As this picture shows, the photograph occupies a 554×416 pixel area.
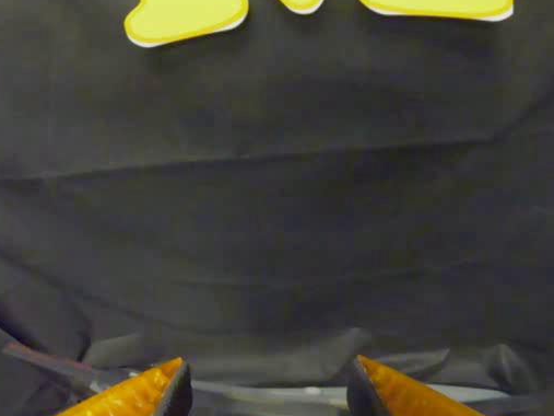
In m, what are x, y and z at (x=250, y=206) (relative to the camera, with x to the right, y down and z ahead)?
(-0.035, -0.003, 0.473)

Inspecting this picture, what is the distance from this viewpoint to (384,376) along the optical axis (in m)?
0.12

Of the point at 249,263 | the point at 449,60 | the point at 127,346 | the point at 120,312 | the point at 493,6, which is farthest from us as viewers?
the point at 127,346

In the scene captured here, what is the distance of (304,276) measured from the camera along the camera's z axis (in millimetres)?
599

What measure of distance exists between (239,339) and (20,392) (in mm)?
792

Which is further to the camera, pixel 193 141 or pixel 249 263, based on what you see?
pixel 249 263

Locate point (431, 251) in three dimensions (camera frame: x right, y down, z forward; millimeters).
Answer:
(250, 78, 530)

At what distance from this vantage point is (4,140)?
0.39m

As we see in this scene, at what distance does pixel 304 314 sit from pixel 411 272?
0.26 meters

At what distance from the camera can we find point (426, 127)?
361 millimetres

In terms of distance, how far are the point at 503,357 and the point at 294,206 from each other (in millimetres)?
880

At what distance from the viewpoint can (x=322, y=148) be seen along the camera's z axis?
0.39 meters

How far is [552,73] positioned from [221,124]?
15.70 inches

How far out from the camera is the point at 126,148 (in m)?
0.40

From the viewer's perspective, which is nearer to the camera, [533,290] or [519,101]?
[519,101]

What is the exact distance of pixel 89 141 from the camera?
397mm

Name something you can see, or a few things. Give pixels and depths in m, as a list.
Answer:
- booth wall (267, 191): 0.451 m

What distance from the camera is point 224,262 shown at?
0.58 metres
